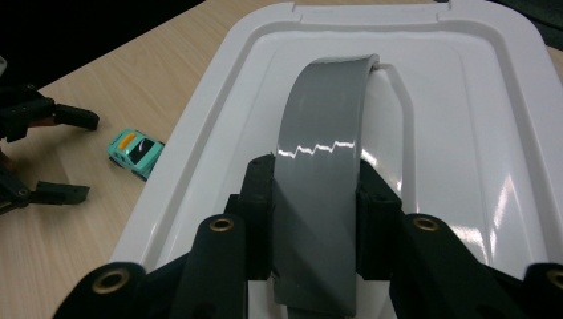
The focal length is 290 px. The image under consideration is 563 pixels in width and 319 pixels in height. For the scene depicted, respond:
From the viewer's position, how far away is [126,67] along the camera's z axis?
0.391 metres

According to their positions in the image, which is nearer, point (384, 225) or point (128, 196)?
point (384, 225)

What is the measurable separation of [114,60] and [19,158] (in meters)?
0.171

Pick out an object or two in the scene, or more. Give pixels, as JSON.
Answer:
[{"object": "white box lid", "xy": [219, 133]}]

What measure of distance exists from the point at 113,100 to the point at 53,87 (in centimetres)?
10.1

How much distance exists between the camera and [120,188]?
29.4cm

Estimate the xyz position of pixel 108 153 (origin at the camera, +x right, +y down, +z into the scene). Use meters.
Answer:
(-0.173, -0.007, 0.289)

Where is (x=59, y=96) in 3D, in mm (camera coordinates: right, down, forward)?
(-291, -84, 376)

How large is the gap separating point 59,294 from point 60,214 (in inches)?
3.06

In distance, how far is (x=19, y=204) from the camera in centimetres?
24.4

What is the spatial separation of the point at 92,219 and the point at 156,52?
24.2 cm

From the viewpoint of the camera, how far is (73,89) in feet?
1.248

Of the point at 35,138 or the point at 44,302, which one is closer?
the point at 44,302

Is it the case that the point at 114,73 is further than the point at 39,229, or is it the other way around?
the point at 114,73

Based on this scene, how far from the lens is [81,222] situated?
0.906ft

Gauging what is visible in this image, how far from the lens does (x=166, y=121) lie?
0.333 m

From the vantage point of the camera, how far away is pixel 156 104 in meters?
0.349

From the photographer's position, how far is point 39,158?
32.5 cm
